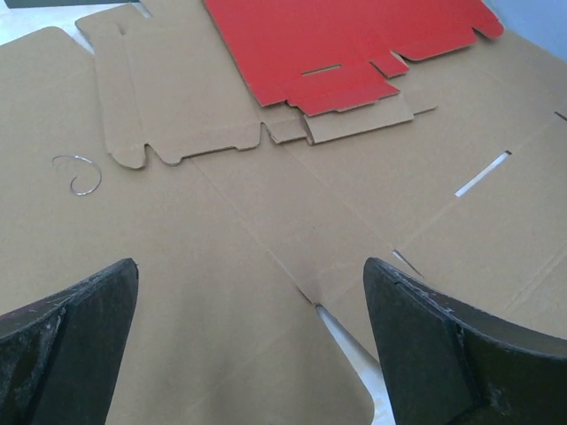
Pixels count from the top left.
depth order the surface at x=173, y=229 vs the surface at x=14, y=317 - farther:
surface at x=173, y=229
